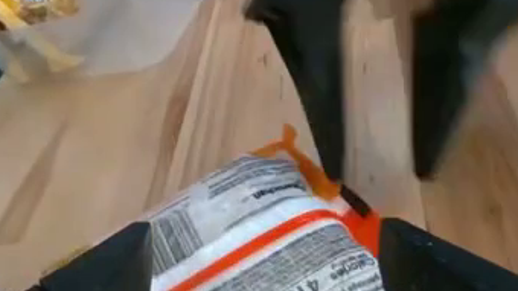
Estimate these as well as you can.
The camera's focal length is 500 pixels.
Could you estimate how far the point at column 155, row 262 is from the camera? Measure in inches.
7.2 in.
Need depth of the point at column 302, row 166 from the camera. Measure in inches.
8.4 in.
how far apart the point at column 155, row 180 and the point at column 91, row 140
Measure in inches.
3.1 in.
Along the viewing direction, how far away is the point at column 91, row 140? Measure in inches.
13.1 in.
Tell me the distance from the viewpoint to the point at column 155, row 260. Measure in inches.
7.3 in.
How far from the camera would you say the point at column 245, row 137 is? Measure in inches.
10.9 in.
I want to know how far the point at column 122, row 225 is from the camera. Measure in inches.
10.4 in.
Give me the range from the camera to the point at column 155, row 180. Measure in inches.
11.0 in.
